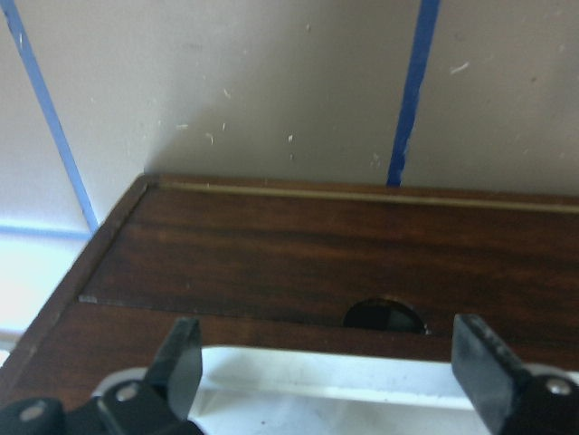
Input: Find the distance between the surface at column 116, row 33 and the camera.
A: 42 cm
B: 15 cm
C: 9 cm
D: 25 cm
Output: D: 25 cm
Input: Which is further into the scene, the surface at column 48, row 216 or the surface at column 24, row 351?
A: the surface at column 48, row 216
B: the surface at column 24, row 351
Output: A: the surface at column 48, row 216
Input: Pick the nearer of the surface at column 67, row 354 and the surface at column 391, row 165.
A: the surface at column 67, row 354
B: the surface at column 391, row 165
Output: A: the surface at column 67, row 354
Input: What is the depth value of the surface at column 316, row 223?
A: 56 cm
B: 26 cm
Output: B: 26 cm
